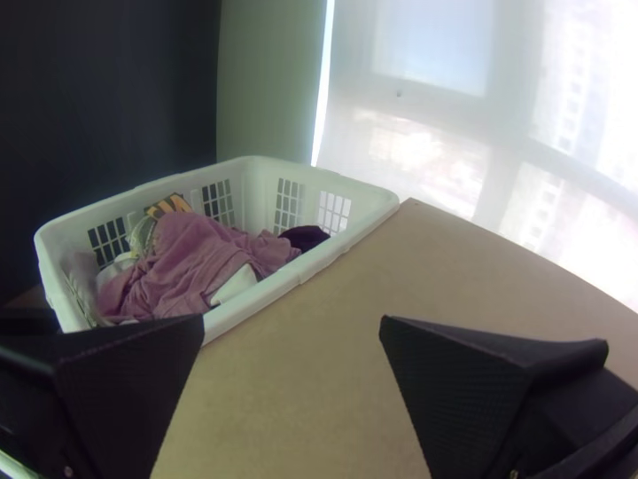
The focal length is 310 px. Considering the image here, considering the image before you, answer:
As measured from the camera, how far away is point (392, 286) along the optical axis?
342 mm

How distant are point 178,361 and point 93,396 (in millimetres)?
39

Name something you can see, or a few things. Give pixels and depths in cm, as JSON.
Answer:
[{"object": "bunched pink cloth", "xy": [189, 257], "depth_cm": 38.8}, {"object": "partly hidden dark cloth", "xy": [304, 237], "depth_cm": 63.8}]

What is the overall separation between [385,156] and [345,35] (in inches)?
15.07

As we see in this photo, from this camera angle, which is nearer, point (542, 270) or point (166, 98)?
point (542, 270)

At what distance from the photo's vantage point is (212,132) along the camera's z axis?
1.241 meters

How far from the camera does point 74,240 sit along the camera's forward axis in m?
0.416

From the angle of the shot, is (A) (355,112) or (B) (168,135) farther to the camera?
(B) (168,135)

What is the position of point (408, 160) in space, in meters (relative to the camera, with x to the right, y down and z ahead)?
(0.250, -0.215, 0.800)

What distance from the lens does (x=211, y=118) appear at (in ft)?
3.953

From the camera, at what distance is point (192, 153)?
1204 millimetres

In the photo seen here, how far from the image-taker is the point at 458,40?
585 millimetres

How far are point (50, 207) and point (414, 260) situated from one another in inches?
44.65

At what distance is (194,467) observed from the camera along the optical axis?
0.472 ft

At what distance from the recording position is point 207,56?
3.440ft

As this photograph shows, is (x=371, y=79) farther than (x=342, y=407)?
Yes

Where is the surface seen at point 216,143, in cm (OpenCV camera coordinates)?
(-45.5, -43.9, 128.1)

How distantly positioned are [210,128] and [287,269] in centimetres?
113.2
